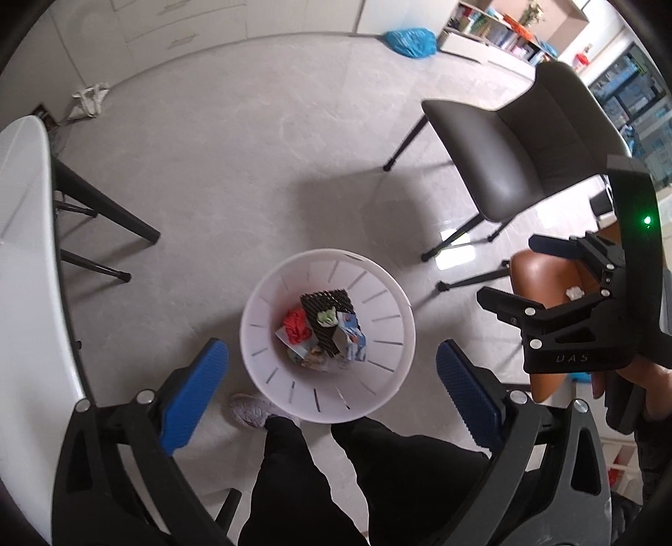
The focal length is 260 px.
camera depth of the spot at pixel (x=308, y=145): 1042 mm
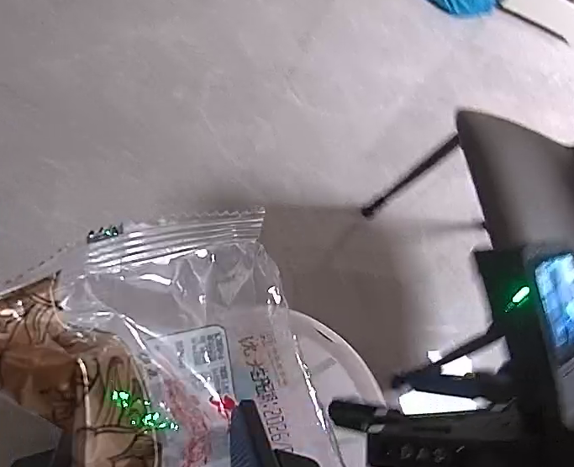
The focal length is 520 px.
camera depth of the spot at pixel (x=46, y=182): 1040 mm
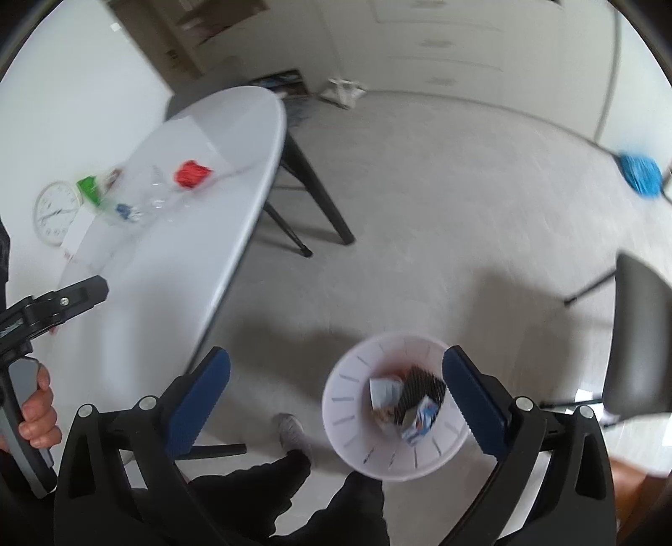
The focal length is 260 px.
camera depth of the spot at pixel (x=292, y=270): 1199 mm
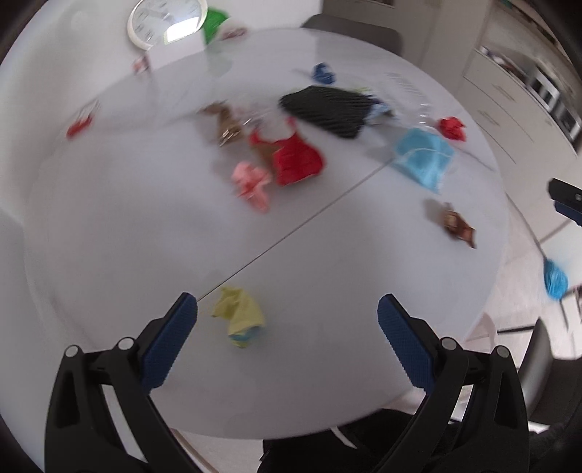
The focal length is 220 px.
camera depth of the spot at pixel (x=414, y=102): 389 mm
